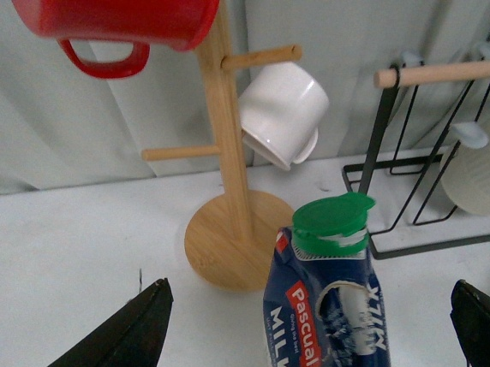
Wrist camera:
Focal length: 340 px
<question>Is the wooden mug tree at a larger or smaller distance from the camera than the red mug? Say farther or closer.</question>
<answer>farther</answer>
<question>Taking the cup as reference, does the red mug lie to the right or left of it in the picture?</question>
<answer>left</answer>
<question>In screen terms, is the wooden mug tree up or down from the red mug?</question>
<answer>down</answer>
<question>Should the gripper move right or left so that it ends up closer to the wooden mug tree?</question>
<answer>left</answer>
